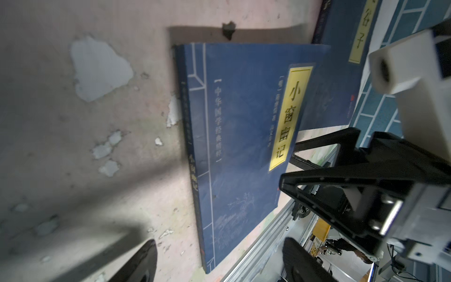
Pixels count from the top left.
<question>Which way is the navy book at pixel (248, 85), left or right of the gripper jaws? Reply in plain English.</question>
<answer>The navy book at pixel (248, 85)? right.</answer>
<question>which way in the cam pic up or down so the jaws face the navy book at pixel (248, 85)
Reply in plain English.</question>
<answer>Camera frame says up.</answer>
